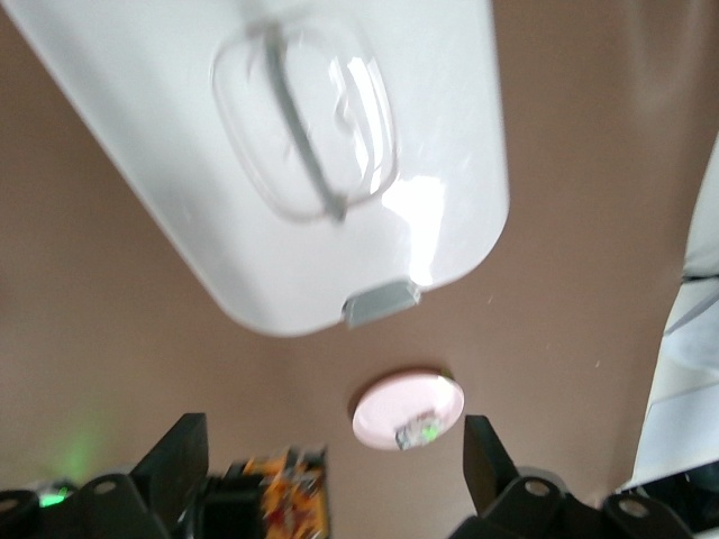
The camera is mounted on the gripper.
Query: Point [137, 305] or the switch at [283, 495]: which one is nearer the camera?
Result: The switch at [283, 495]
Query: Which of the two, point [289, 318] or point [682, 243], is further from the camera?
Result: Point [682, 243]
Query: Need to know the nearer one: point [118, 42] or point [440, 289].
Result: Point [118, 42]
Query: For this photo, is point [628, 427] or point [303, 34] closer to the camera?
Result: Point [303, 34]
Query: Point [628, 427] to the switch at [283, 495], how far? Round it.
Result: Around 96 cm
